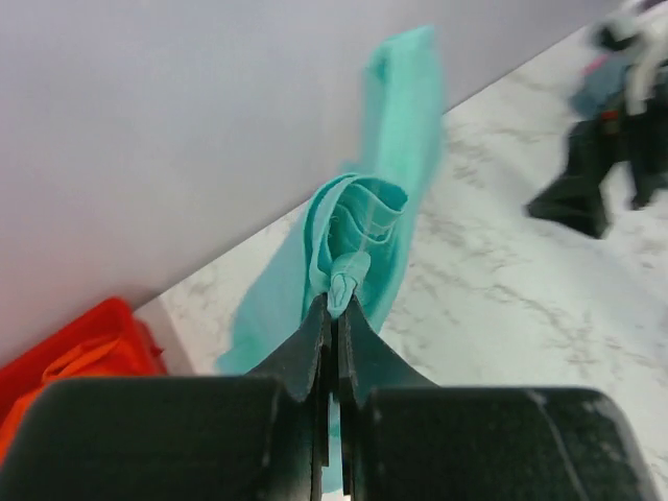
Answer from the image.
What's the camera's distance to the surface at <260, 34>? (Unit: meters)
approximately 0.374 meters
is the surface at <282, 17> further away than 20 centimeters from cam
yep
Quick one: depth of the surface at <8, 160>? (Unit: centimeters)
approximately 34.0 centimeters
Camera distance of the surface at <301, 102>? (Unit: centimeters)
approximately 46.8 centimeters
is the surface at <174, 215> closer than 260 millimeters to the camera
nope
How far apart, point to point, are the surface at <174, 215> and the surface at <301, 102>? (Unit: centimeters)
approximately 20.5 centimeters
